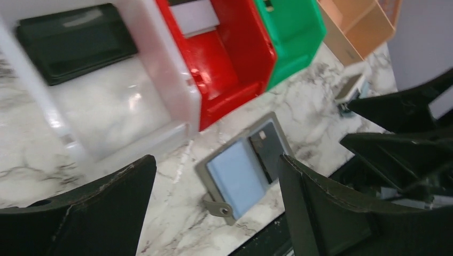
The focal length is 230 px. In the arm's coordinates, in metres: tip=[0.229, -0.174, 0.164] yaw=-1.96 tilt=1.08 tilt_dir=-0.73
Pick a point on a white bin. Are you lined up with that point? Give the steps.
White bin: pixel (122, 112)
Going straight down, the gripper lands at: (153, 158)
Offset right in the image: about -0.038 m
Offset up in the image: about 0.051 m
Image right, in the arm's axes = (cos(yaw), sin(yaw)) = (cos(-1.96), sin(-1.96)) = (-0.379, -0.925)
Image up, in the arm's axes = (-sin(yaw), cos(yaw)) = (0.925, -0.379)
Move = offset right * image right + offset up * image up = -0.038 * (-0.379, -0.925) + 0.051 * (0.925, -0.379) = (0.062, 0.016) m
New position = tip + move = (0.229, -0.174) + (0.062, 0.016) = (0.291, -0.158) m
Length of the move = sqrt(0.062^2 + 0.016^2) = 0.064 m
Lined up (within 0.02 m)? 0.064 >= 0.02, so no
